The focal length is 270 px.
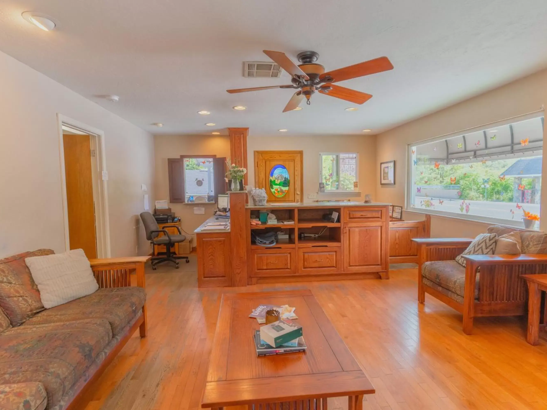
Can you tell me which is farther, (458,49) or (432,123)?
(432,123)

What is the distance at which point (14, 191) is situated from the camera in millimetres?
2234

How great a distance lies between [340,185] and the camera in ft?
21.0

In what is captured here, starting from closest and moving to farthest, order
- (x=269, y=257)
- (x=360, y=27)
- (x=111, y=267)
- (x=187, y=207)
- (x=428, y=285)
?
(x=360, y=27)
(x=111, y=267)
(x=428, y=285)
(x=269, y=257)
(x=187, y=207)

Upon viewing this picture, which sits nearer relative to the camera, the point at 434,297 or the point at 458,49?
the point at 458,49

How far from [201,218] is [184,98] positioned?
306cm

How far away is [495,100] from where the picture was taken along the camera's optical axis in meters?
3.25

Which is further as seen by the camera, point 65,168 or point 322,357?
point 65,168

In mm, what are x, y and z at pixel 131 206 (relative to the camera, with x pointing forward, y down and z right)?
(4597, 20, -2373)

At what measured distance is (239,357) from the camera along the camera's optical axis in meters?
1.43

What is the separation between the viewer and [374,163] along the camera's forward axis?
21.0 ft

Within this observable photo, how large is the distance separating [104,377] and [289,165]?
16.4 feet

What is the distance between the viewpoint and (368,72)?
80.4 inches

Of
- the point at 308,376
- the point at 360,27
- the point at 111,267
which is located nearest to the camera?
the point at 308,376

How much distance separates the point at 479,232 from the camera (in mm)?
3506

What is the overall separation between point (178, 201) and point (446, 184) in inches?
196

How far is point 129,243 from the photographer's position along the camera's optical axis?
4.50m

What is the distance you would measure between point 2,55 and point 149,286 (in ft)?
9.26

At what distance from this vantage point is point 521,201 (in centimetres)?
310

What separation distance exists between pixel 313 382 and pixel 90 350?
1.27m

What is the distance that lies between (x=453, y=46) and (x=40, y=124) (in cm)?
366

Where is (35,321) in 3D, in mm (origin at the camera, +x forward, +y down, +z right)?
(1798, 767, -1557)

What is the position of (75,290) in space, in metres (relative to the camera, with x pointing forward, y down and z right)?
(2.13, 0.67, -1.54)
